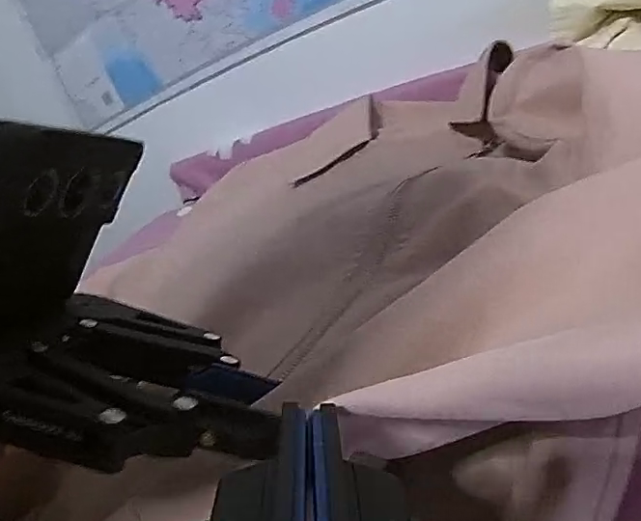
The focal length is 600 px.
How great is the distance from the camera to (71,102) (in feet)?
3.000

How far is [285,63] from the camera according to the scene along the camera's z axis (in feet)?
2.103

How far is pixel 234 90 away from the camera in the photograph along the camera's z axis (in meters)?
0.704

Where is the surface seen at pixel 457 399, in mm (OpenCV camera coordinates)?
(32, 32, 132)

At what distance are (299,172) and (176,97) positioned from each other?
1.174 feet

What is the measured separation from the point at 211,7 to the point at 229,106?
13.0 cm

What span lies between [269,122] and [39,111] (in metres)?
0.549

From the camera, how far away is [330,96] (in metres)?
0.632

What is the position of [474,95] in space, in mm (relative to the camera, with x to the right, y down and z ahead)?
(111, -119, 410)

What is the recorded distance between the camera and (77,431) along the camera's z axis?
0.506 feet

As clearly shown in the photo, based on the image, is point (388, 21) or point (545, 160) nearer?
point (545, 160)

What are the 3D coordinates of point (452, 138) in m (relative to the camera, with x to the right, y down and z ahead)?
(0.096, -0.089, 0.420)

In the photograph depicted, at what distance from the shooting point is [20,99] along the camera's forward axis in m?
1.000

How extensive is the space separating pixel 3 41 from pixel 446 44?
831mm

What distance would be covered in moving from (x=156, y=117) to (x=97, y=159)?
66.5 cm

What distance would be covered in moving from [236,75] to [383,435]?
0.622 m

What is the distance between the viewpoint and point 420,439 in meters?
0.139

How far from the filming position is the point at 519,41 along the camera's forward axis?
0.478 meters

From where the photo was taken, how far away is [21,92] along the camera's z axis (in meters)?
0.983
